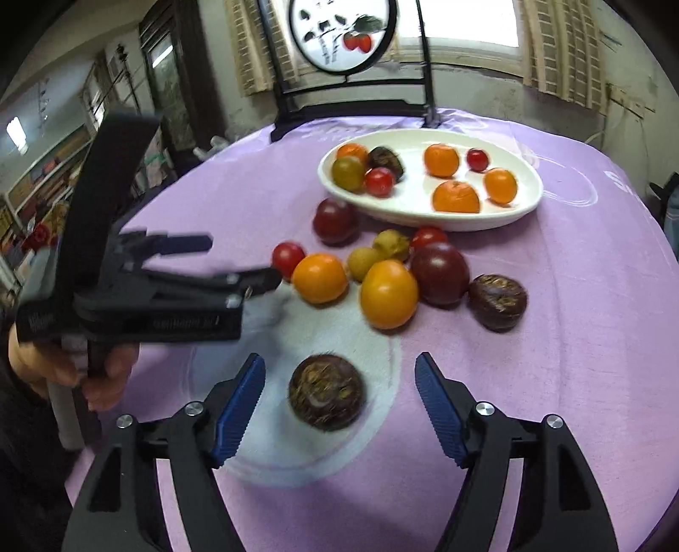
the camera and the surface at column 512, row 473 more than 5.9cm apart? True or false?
True.
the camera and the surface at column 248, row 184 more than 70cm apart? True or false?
False.
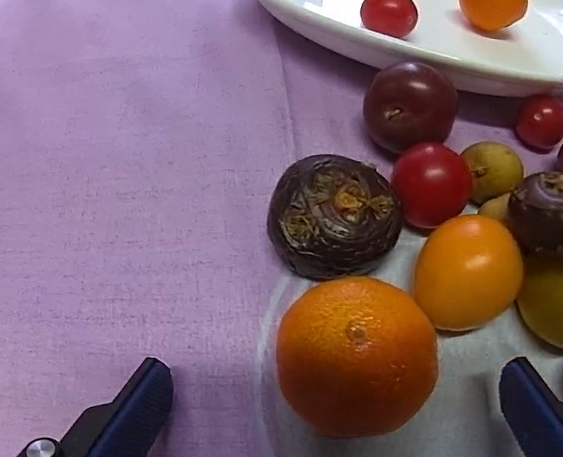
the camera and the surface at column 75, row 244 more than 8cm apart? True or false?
True.
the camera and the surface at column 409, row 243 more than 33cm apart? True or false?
False.
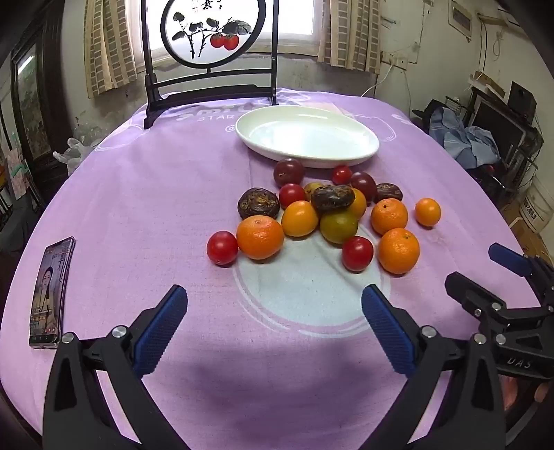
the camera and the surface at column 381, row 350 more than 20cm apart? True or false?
False.
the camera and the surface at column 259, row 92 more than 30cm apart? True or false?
True.
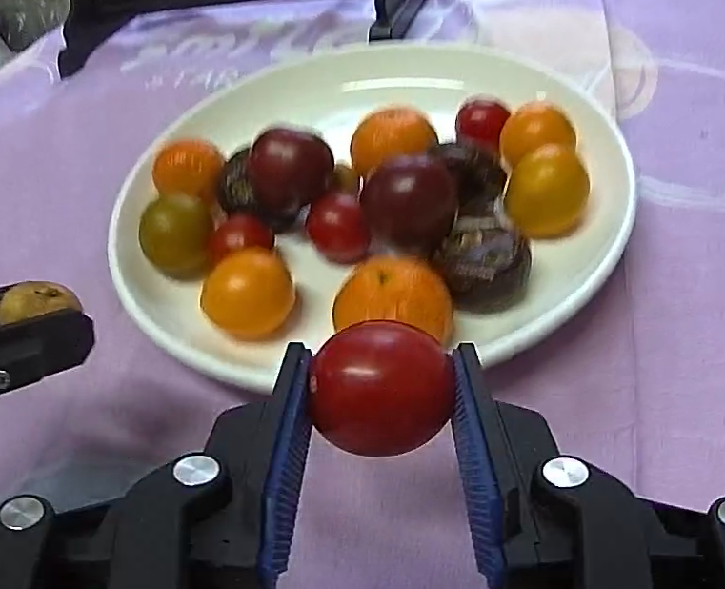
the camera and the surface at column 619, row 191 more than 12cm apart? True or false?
True.
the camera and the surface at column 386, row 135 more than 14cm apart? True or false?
True.
